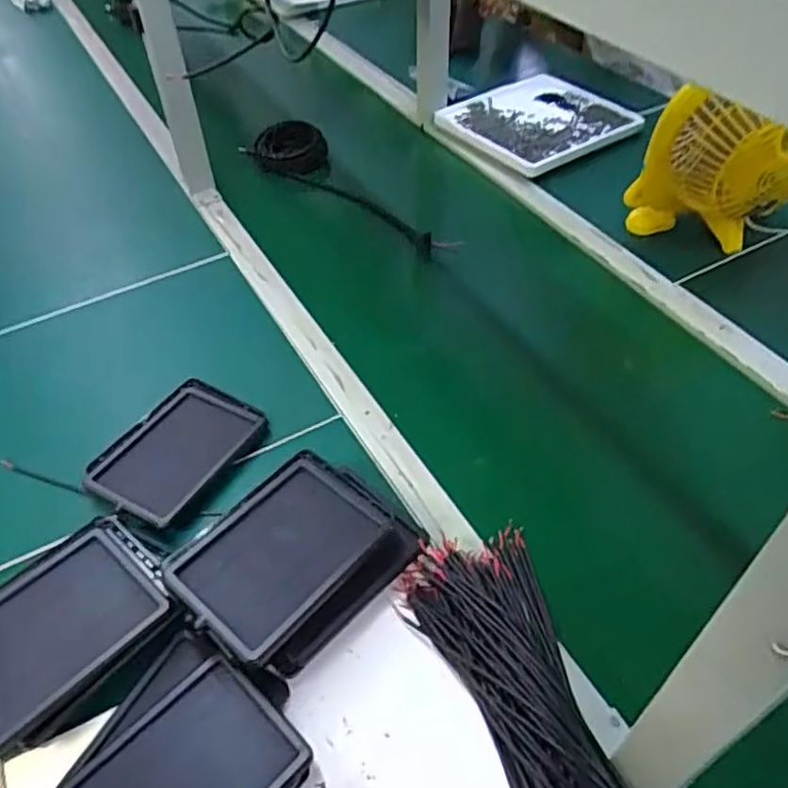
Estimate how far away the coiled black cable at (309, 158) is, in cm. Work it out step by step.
Edge pixels: (257, 135), (462, 244)
Physical size ≈ 40.1 cm
Size in pixels = √((462 − 257)² + (244 − 135)²) = 232 px
Focal length ≈ 670 px
Distance from the camera = focal length × physical size / size in pixels = 670 × 40.1 / 232 = 115.8 cm
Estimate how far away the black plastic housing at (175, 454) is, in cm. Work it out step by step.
Edge pixels: (117, 510), (237, 399)
Physical size ≈ 17.7 cm
Size in pixels = √((237 − 117)² + (510 − 399)²) = 163 px
Distance from the camera = focal length × physical size / size in pixels = 670 × 17.7 / 163 = 72.8 cm
